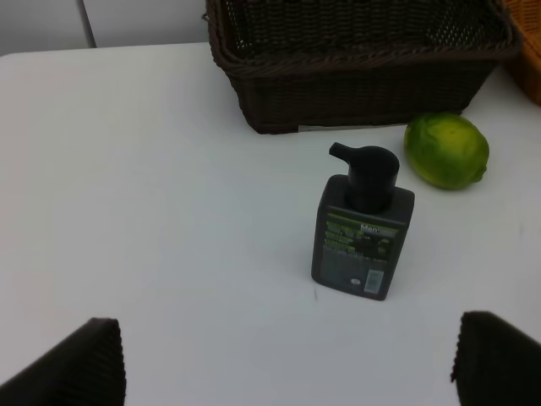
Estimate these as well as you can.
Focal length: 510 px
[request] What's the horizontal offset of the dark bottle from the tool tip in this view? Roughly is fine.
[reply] Right: 0.06m.
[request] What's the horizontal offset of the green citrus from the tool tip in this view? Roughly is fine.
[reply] Right: 0.15m.
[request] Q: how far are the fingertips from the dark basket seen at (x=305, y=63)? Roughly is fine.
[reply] Approximately 0.37m.
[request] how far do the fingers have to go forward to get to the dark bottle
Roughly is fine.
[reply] Approximately 0.21m.
